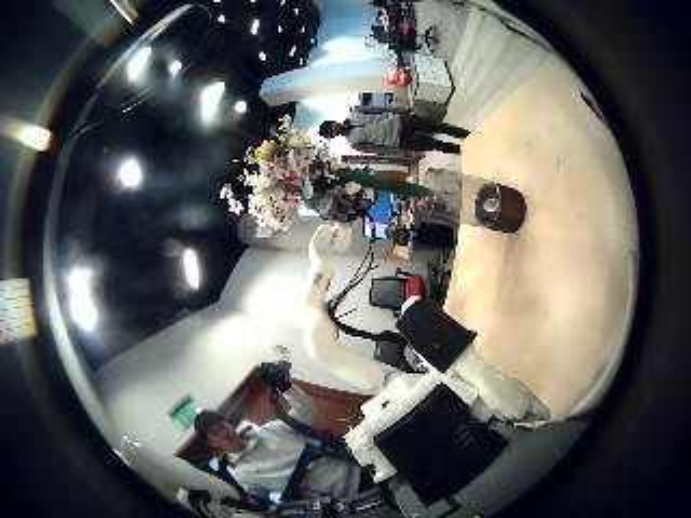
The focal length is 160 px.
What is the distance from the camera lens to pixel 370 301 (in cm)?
224.7

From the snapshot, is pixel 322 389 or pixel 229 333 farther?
pixel 229 333

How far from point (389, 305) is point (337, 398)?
1.345 meters

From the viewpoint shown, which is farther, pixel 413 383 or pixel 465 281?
pixel 465 281

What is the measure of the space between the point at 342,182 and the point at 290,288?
2290 mm

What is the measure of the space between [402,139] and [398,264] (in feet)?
6.448

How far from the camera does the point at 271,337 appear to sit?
1.819m

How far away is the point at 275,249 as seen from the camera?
308.5 cm

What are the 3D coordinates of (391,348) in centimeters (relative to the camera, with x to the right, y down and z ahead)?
(54.3, 98.8, 153.6)

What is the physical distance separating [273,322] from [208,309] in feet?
4.083

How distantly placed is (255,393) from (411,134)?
2.967 metres

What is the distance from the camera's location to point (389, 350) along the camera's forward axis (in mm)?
1523

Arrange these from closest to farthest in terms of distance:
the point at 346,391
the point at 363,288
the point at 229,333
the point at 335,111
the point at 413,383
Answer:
1. the point at 413,383
2. the point at 346,391
3. the point at 229,333
4. the point at 363,288
5. the point at 335,111

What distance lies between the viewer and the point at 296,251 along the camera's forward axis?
297.5 cm

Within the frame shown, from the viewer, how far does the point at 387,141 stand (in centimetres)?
133.0

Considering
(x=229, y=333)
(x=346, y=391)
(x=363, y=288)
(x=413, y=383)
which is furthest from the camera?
(x=363, y=288)

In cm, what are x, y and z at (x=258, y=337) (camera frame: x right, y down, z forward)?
(-105.0, 105.1, 179.9)

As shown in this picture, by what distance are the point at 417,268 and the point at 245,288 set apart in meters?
2.960

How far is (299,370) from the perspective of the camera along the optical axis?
148.6 centimetres

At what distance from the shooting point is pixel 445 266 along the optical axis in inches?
79.17

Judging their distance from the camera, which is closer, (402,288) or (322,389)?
(322,389)

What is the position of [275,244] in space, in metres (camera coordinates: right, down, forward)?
(-1.146, -0.182, 2.741)

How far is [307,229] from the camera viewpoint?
249.0cm
